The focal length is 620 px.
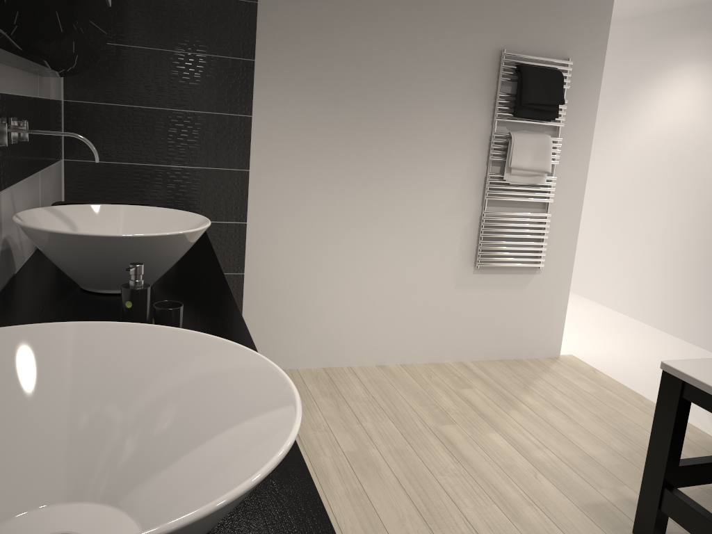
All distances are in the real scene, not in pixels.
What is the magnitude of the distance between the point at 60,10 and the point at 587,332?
14.4 feet

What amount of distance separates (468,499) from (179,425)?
1.85 m

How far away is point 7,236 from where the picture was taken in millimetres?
1868

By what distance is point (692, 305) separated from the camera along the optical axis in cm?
468

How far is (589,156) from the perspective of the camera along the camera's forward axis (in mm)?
3873

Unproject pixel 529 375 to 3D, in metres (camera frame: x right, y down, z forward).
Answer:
(1.06, 0.78, 3.77)

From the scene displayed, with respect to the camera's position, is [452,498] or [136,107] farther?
[136,107]

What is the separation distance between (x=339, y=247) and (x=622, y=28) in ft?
12.1

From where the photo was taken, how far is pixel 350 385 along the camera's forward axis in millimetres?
3394

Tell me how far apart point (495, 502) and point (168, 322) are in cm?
168

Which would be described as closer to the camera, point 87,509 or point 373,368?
point 87,509

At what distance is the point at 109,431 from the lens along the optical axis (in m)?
0.88

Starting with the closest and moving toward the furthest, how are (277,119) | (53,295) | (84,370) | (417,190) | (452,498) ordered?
(84,370) → (53,295) → (452,498) → (277,119) → (417,190)

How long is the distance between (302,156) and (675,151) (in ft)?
10.6

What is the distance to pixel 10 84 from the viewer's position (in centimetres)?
185

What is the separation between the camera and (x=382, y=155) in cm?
346

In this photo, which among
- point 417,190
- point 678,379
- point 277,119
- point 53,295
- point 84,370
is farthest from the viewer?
point 417,190

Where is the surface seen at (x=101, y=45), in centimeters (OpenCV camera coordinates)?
(-91, -72, 220)

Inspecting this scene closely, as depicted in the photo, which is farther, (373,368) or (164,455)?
(373,368)

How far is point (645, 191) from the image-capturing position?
515cm

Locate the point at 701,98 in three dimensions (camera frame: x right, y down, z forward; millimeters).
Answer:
(2603, -1116, 4637)

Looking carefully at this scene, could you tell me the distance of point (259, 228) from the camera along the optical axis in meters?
3.33

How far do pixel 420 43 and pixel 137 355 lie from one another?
2.85m
